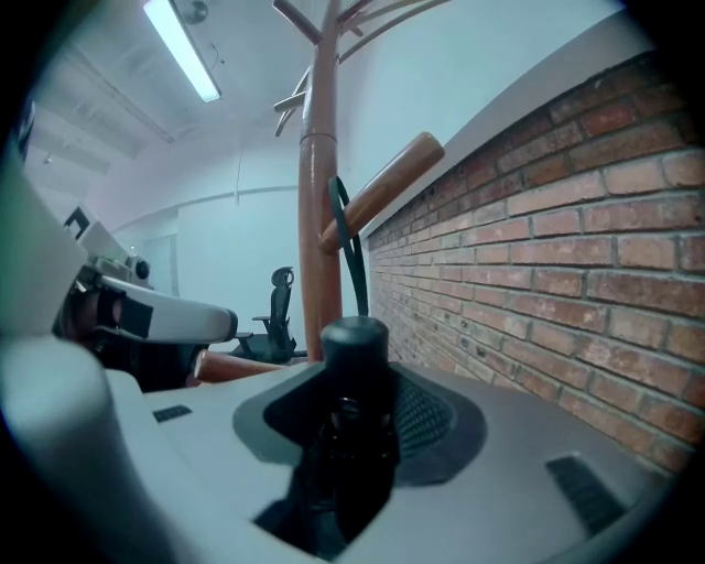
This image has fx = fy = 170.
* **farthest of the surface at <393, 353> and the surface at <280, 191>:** the surface at <280, 191>
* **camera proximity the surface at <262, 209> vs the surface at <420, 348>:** the surface at <420, 348>
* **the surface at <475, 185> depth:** 0.4 m
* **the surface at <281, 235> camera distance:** 1.9 m
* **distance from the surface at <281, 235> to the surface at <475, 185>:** 2.0 m
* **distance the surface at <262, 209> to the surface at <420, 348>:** 2.2 m
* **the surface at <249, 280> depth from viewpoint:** 1.9 m
